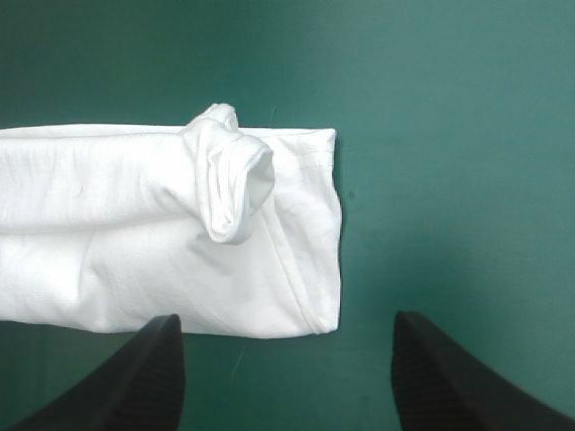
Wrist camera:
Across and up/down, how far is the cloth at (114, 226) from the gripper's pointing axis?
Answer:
It's 9.5 centimetres left and 3.2 centimetres down in the gripper's frame.
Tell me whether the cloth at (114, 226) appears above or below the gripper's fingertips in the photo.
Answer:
The cloth at (114, 226) appears above the gripper's fingertips in the photo.
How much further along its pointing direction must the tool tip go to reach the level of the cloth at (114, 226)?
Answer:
Looks like 16.3 centimetres.
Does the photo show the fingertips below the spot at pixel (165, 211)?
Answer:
Yes.
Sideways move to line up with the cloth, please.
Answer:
For the cloth: 9.5 centimetres left.
